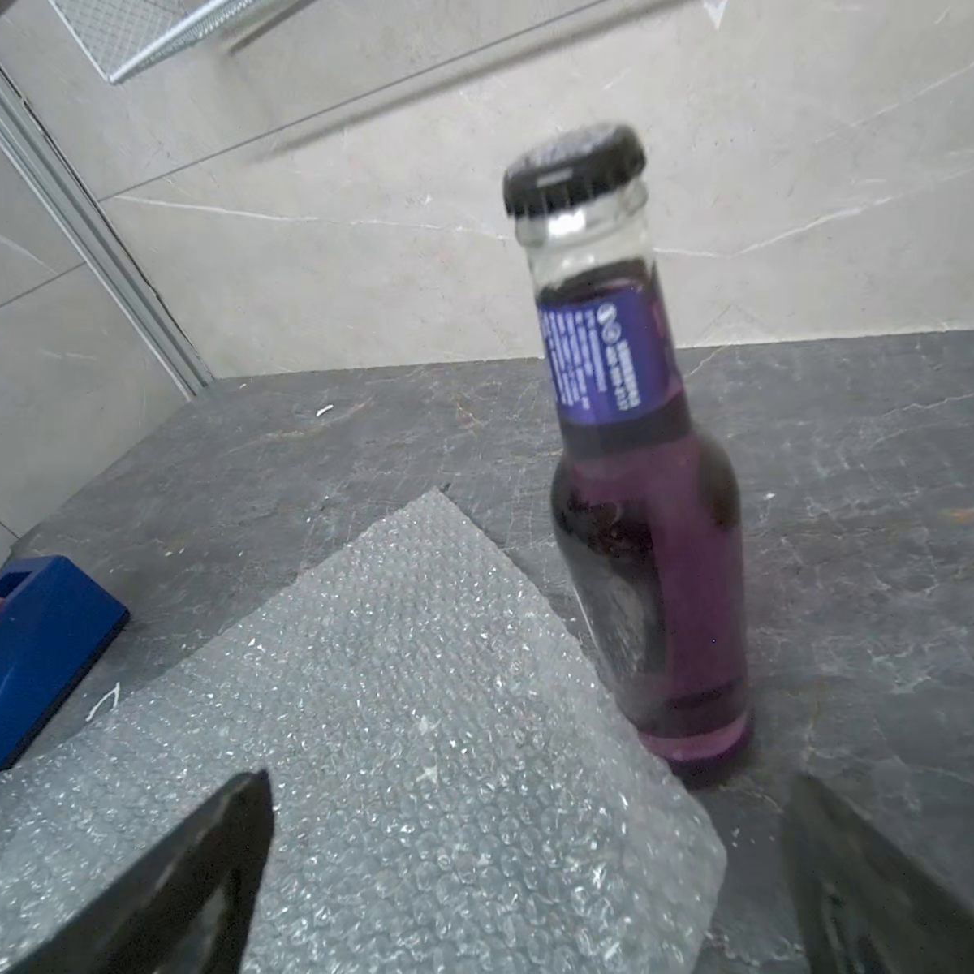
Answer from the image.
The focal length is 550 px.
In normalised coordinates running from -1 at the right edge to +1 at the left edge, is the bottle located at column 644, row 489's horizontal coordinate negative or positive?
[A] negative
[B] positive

[A] negative

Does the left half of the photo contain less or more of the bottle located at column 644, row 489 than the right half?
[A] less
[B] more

[A] less

